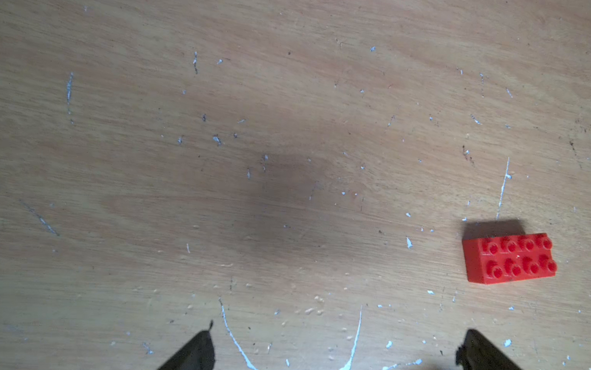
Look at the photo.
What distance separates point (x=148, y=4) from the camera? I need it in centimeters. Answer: around 22.9 centimeters
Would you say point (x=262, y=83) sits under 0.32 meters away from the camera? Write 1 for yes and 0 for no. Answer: 1
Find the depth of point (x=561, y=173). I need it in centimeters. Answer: around 21.3 centimeters
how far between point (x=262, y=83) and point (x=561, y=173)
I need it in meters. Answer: around 0.284 meters
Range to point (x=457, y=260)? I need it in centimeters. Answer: around 19.2 centimeters
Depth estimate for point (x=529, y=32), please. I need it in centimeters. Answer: around 24.8 centimeters
